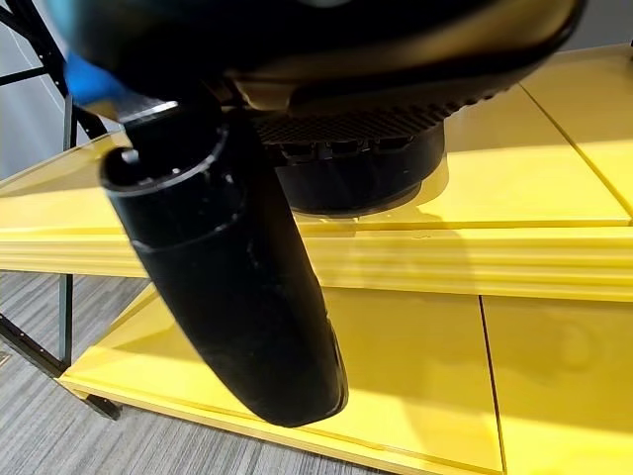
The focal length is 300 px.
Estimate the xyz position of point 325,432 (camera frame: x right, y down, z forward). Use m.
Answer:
(0.015, 0.286, 0.453)

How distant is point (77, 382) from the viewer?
654mm

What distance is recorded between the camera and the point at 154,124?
50 mm

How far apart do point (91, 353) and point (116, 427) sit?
0.225 m

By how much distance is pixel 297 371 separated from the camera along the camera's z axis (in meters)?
0.064

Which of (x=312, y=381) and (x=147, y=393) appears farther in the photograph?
(x=147, y=393)

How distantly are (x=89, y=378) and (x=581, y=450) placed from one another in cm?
87.7

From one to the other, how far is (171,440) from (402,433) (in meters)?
0.578

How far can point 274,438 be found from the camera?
477 millimetres

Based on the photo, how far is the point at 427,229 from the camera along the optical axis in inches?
5.99

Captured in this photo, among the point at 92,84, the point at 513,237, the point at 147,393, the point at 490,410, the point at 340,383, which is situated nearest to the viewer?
the point at 92,84

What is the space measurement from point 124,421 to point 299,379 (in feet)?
3.190

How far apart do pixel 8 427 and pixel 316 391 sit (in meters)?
1.287

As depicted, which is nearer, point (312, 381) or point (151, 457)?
point (312, 381)

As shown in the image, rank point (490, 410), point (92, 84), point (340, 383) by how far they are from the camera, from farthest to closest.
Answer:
point (490, 410), point (340, 383), point (92, 84)

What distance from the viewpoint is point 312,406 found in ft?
0.225

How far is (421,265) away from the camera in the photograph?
0.509ft

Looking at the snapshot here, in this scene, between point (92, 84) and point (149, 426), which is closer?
point (92, 84)

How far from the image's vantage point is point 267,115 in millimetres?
61

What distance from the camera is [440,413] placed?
0.444 metres

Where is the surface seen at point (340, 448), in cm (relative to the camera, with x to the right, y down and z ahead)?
(3.6, 29.6, 43.3)

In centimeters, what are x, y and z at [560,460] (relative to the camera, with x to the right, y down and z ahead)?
(30.1, 26.7, 36.2)

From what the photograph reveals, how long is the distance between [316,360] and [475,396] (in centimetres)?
49.5
